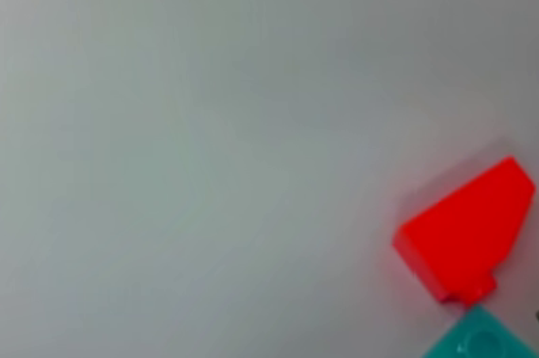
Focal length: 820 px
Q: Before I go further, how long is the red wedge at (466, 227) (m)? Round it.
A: 0.03
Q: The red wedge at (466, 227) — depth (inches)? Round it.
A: 7
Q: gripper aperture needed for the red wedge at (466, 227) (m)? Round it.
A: 0.02
